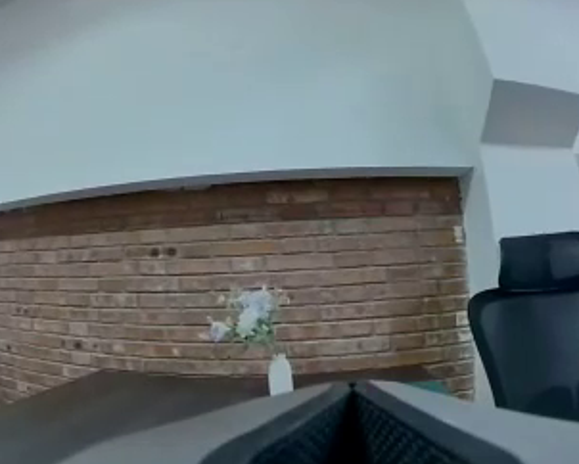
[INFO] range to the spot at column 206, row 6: 1052 mm
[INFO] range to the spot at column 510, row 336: 593 mm
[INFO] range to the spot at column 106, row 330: 1036 mm
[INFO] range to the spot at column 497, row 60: 629 mm
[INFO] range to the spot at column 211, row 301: 995 mm
